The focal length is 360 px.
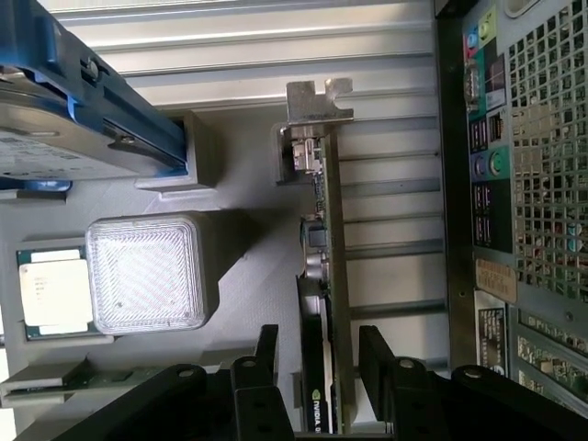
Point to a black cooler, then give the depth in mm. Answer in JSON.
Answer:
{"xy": [311, 367], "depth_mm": 154}

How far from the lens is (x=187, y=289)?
8.8 centimetres

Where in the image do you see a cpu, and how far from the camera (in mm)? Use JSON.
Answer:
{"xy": [52, 292], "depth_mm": 209}

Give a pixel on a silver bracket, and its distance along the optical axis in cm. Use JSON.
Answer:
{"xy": [319, 99], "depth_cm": 10.5}

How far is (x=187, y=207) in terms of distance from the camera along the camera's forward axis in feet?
0.728

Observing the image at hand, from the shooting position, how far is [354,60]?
0.738 ft

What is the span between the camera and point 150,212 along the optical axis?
0.726 ft

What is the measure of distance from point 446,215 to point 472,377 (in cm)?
12.6

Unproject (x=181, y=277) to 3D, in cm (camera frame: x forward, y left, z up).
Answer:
(8.7, 2.7, -1.3)

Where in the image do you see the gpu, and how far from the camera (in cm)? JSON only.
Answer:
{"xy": [333, 230], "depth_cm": 15.1}

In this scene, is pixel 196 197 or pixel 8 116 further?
pixel 196 197

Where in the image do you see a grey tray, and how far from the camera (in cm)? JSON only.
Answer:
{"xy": [248, 266], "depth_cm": 22.5}

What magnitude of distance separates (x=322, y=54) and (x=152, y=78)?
0.351 feet

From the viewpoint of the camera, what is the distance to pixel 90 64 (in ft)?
0.319

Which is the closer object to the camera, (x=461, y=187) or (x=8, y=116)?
(x=8, y=116)

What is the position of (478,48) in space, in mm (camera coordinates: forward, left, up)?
(189, -97, 93)

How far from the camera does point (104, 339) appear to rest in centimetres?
21.3

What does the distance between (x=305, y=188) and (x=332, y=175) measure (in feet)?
0.235

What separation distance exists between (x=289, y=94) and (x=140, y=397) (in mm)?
90

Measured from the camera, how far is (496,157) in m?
0.182

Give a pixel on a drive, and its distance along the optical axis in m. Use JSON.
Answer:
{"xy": [82, 101], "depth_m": 0.093}

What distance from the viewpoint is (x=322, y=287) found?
0.517 ft

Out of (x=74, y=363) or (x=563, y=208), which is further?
(x=74, y=363)
